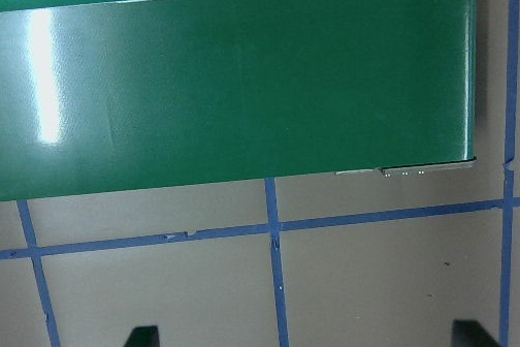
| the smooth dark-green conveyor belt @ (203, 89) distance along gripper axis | 23 centimetres |
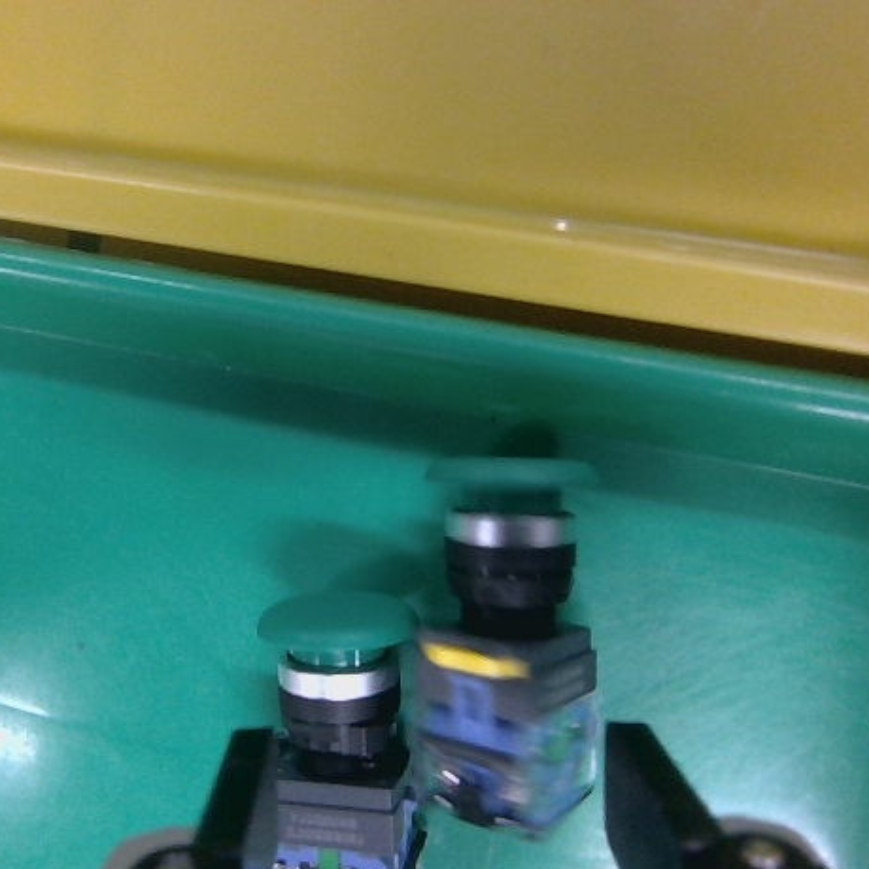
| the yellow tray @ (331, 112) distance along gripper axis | 9 centimetres |
